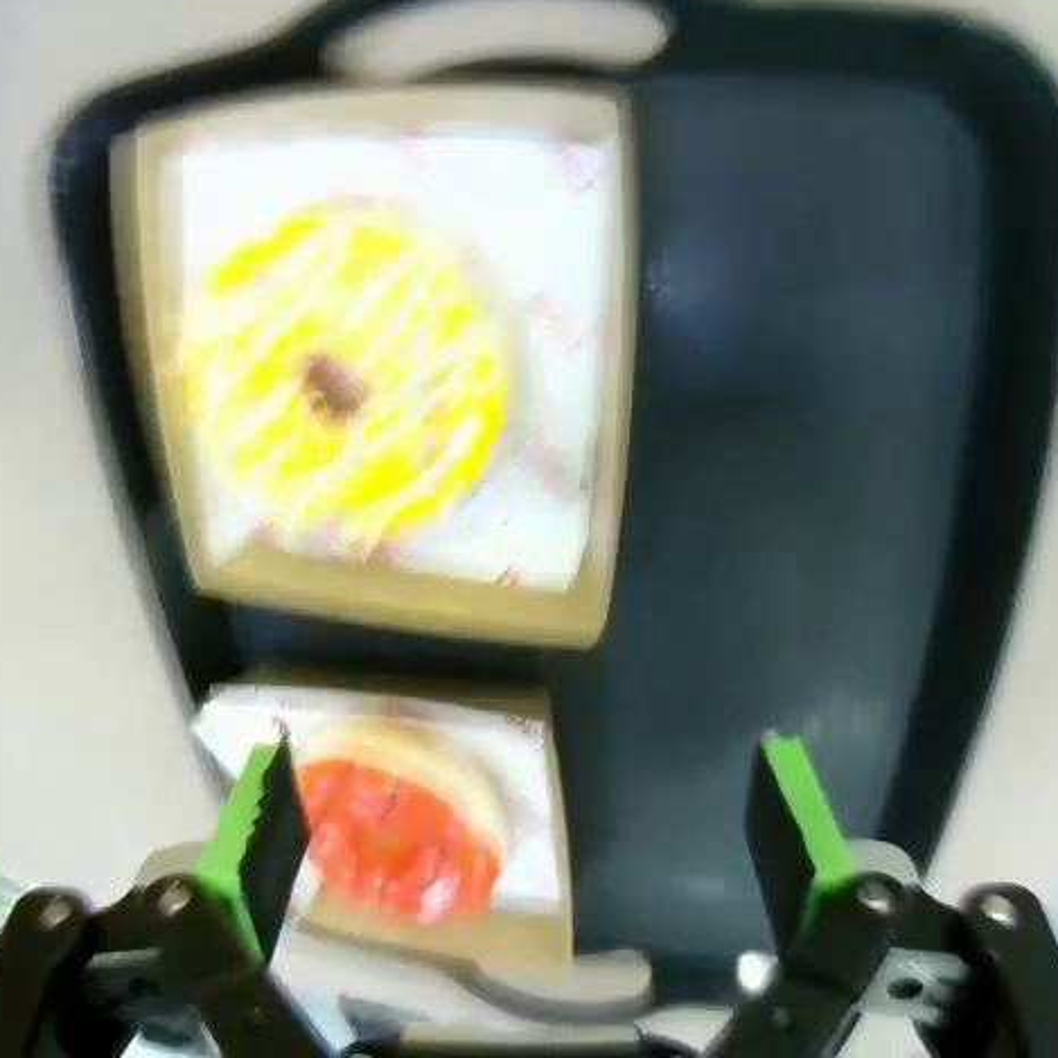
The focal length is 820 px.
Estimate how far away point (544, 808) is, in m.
0.270
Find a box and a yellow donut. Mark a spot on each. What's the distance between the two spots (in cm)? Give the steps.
Box: at (368, 589), depth ≈ 24.4 cm
Yellow donut: at (344, 359), depth ≈ 20.9 cm
Gap across the image ≈ 6.3 cm
Depth gap = 24.4 - 20.9 = 3.5 cm
Straight-line distance = √(gap across the image² + depth gap²) = √(6.3² + 3.5²) = 7.2 cm
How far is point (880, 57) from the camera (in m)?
0.162
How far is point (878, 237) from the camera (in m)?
0.191
